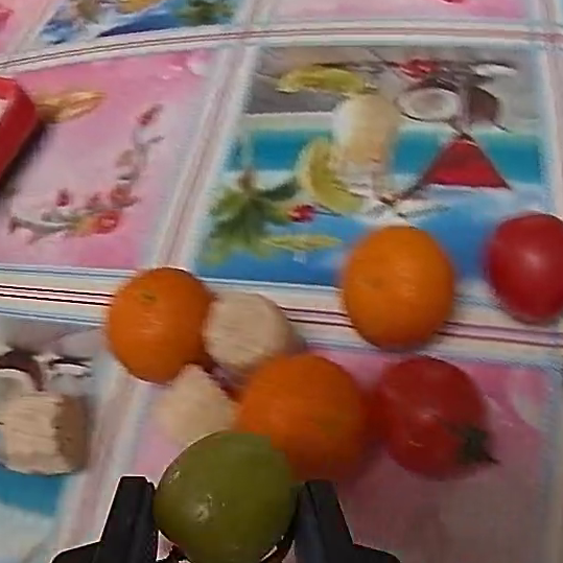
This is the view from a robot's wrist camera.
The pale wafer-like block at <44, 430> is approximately 28 mm in width.
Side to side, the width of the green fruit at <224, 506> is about 26 mm.
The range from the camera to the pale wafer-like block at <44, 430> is 187 mm.
